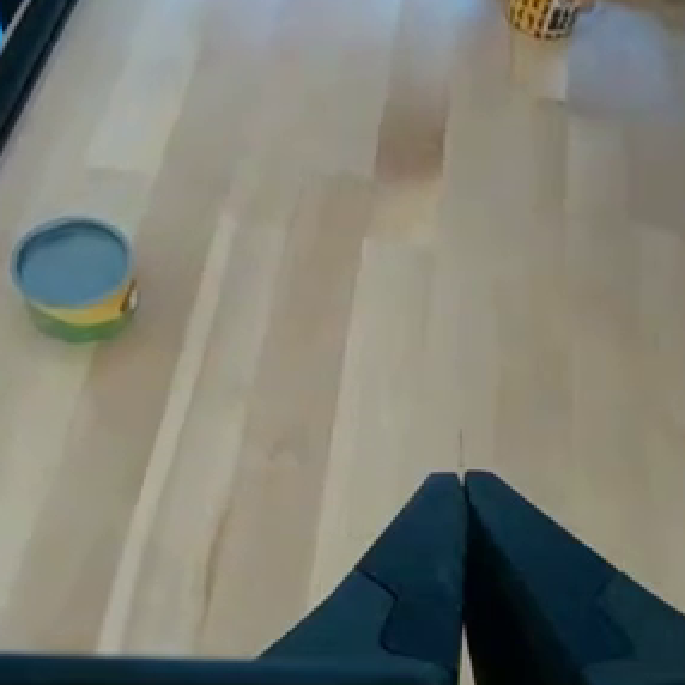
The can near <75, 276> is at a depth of 431 mm.
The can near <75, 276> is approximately 63 mm in width.
